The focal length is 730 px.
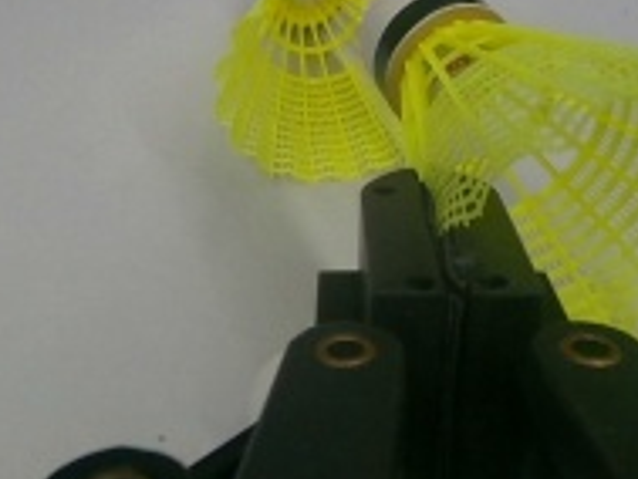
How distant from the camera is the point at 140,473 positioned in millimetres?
62

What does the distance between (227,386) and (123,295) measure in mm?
36

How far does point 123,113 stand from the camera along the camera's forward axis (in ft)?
0.716

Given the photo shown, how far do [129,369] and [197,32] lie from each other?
112 millimetres

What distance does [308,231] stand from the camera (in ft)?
0.665

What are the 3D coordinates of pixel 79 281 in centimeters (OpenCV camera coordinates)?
(-6.1, 1.0, 19.2)

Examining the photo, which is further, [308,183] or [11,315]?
[308,183]

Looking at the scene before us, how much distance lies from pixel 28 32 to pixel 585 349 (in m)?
0.211

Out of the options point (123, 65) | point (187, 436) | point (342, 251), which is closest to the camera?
point (187, 436)

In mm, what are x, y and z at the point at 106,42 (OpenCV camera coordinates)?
(-67, -63, 231)

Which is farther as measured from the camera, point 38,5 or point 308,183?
point 38,5

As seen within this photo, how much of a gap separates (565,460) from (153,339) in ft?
0.446

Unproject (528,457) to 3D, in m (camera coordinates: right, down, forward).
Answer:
(0.022, 0.023, 0.078)

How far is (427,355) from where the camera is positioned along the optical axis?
80mm

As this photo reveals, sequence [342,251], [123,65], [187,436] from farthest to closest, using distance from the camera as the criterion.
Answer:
[123,65] → [342,251] → [187,436]

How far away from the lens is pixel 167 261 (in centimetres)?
19.6

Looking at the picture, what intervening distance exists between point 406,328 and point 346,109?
0.141m

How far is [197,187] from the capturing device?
20.7 cm

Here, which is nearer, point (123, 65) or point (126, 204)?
point (126, 204)

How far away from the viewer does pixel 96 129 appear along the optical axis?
0.706 ft

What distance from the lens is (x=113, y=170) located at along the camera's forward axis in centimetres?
20.9

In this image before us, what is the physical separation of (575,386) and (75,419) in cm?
13.8

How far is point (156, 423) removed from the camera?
17.6 cm
